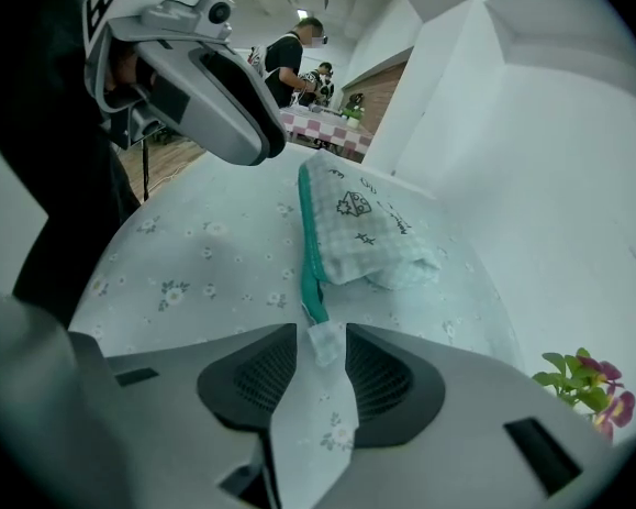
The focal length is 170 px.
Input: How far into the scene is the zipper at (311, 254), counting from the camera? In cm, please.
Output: 14.9 cm
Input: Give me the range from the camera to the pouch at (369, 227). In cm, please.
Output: 14.1 cm
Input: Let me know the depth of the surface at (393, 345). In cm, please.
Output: 7.7 cm
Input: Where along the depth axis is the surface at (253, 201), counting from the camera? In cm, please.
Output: 20.9 cm
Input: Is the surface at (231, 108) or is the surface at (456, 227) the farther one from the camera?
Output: The surface at (456, 227)
